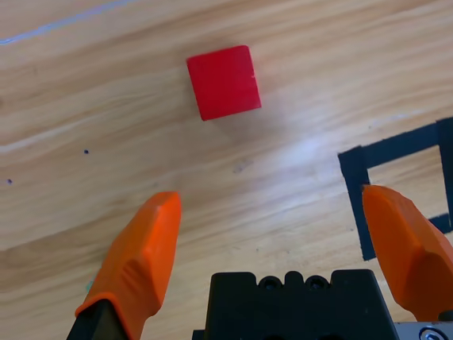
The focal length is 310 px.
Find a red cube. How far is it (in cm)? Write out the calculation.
Position in the image: (223, 76)
Edges: (216, 51), (232, 114)
Apparent size = sqrt((232 - 216)^2 + (114 - 51)^2) = 65 px
True size: about 3.9 cm
Distance from the camera = focal length * true size / apparent size = 310 * 3.9 / 65 = 18.6 cm
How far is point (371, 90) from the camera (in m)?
0.241
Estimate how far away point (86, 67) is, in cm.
22.6
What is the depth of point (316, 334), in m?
0.066
